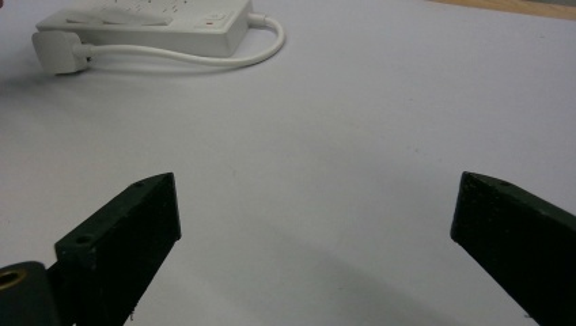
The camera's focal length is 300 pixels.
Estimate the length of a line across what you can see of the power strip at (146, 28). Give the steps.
Real span ≈ 21.7 cm
Opposite edges: (37, 28), (247, 28)
Span in pixels = 247 - 37 = 210 px
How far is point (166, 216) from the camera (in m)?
0.086
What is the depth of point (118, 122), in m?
0.227
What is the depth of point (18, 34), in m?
0.352
